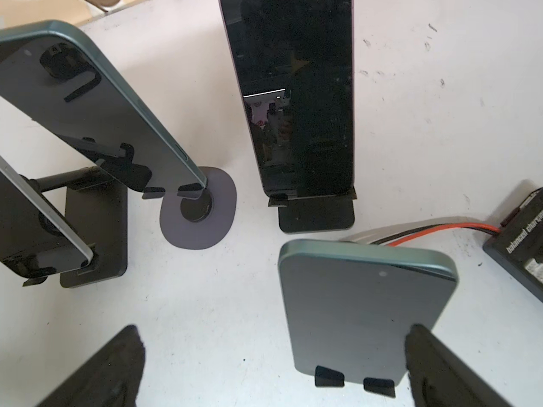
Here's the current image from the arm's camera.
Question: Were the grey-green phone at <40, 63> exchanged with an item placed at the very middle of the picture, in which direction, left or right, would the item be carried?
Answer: left

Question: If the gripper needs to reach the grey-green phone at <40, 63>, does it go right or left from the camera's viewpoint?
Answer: left

